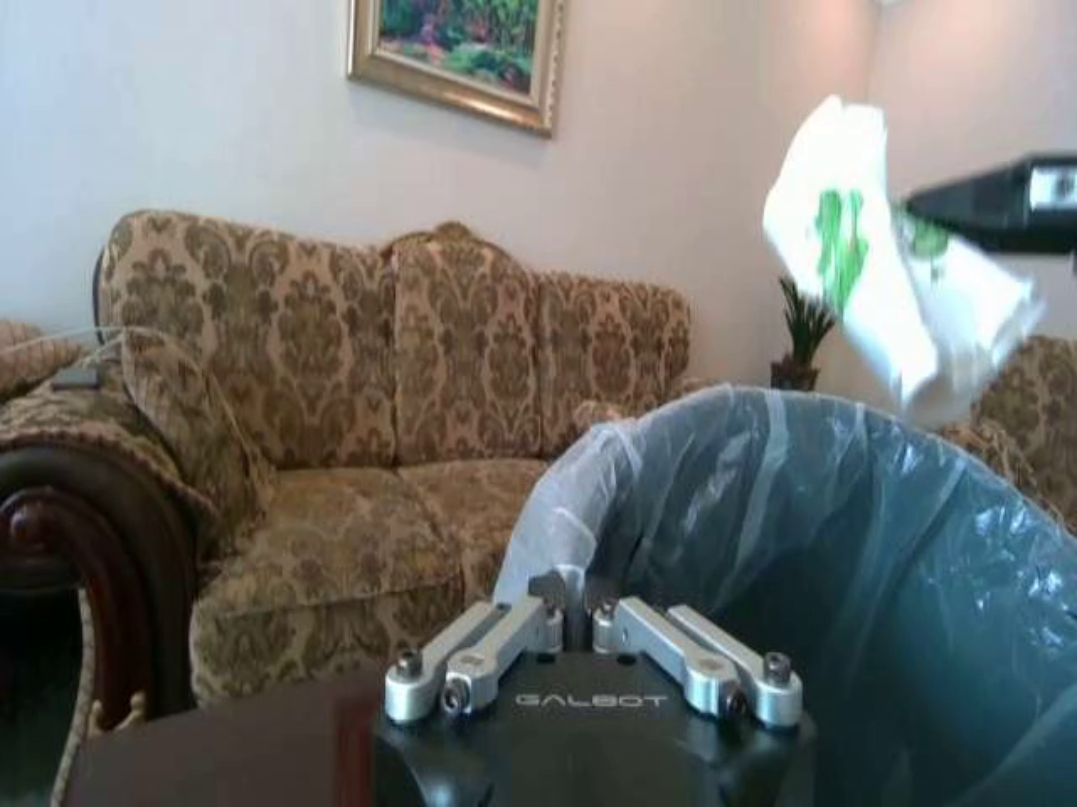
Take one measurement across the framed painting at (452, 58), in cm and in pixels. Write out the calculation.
Real span ≈ 79.8 cm
Endpoints: (348, 50), (557, 68)
Span in pixels = sqrt((557 - 348)^2 + (68 - 50)^2) = 210 px
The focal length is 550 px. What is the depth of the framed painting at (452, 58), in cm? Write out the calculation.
Distance = focal length * real span / span in pixels = 550 * 79.8 / 210 = 209.0 cm
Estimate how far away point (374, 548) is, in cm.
117.3
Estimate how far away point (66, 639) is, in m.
0.95
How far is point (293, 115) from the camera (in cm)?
175.3
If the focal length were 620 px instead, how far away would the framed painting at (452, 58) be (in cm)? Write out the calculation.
Distance = focal length * real span / span in pixels = 620 * 79.8 / 210 = 235.6 cm
